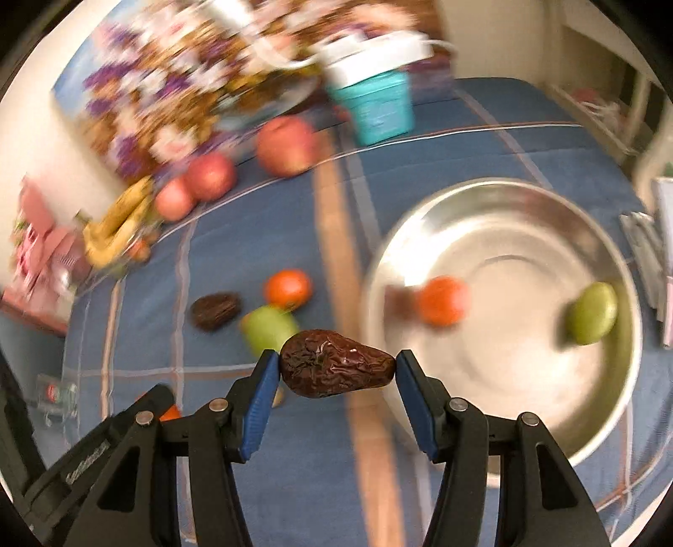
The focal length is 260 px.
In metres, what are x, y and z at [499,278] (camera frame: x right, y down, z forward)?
(0.132, -0.009, 0.177)

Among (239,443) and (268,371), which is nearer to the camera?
(239,443)

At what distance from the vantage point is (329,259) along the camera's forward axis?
22.7cm

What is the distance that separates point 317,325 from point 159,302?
0.240m

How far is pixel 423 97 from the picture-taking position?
0.279 meters

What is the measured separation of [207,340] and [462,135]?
371 mm

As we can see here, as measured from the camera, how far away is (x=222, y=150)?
1.079 ft

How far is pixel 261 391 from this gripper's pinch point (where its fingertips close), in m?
0.051

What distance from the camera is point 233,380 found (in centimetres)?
21.6

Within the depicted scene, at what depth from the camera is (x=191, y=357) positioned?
24.1cm

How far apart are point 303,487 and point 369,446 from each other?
6.6 cm

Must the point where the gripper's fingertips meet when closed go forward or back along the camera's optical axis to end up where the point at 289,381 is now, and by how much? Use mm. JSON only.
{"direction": "back", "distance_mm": 19}

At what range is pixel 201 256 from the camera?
0.950 ft

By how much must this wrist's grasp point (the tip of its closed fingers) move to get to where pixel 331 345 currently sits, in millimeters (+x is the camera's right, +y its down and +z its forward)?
(-3, -12, -18)

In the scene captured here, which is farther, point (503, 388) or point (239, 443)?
point (503, 388)

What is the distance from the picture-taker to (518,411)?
136 millimetres

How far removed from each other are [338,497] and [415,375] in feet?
0.467

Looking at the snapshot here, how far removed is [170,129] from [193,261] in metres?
0.221

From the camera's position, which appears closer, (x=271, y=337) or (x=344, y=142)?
(x=271, y=337)

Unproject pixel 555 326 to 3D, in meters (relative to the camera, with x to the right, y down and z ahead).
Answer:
(0.173, 0.029, 0.147)

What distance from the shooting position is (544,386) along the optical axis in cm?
13.5

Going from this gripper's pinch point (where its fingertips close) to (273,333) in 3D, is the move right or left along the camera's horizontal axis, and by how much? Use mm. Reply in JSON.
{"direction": "left", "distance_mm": 46}

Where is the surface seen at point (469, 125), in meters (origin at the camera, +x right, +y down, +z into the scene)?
(0.169, -0.207, 0.246)

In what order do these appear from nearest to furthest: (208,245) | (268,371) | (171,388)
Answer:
(268,371) → (171,388) → (208,245)

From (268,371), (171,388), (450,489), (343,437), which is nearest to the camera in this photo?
(450,489)

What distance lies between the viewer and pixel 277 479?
6.63 inches

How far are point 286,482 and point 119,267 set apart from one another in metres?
0.434
